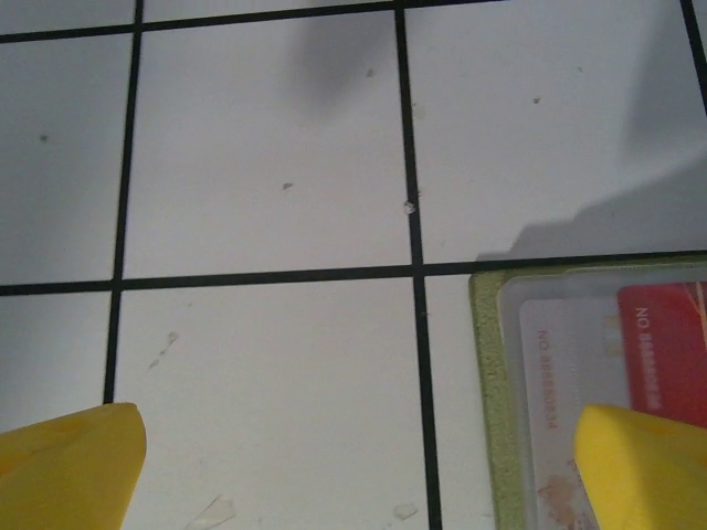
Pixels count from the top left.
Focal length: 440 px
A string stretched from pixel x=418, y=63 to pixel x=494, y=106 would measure 31 mm.
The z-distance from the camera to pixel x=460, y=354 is 132 mm.
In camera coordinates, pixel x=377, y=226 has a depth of 143 mm.
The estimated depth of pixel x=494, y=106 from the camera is 148 mm.
